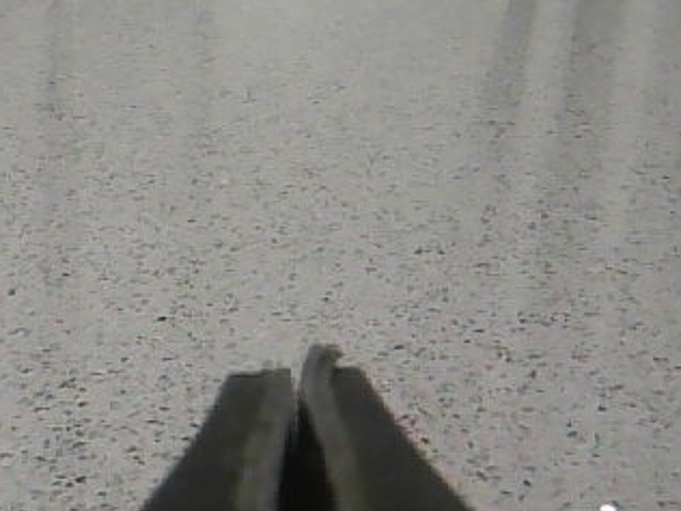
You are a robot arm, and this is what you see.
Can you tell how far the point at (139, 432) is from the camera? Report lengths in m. 0.254 m
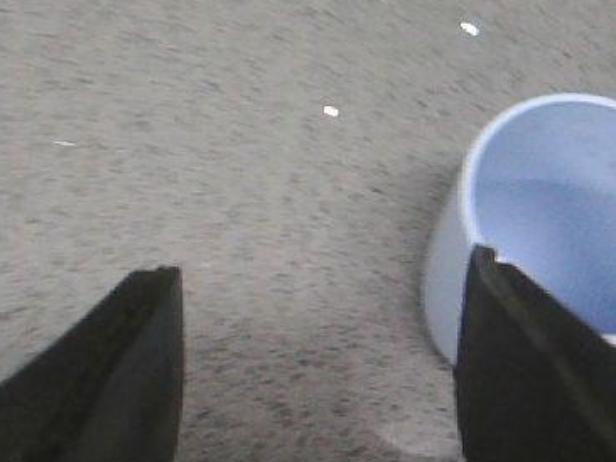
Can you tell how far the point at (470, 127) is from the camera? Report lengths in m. 0.368 m
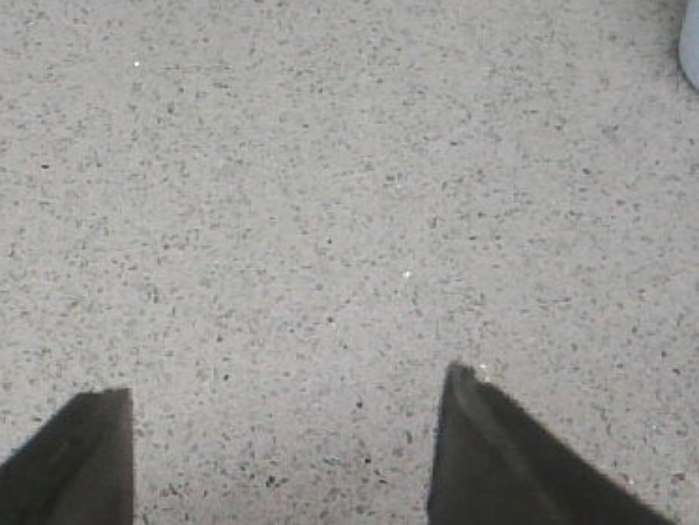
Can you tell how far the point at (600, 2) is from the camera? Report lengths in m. 0.415 m
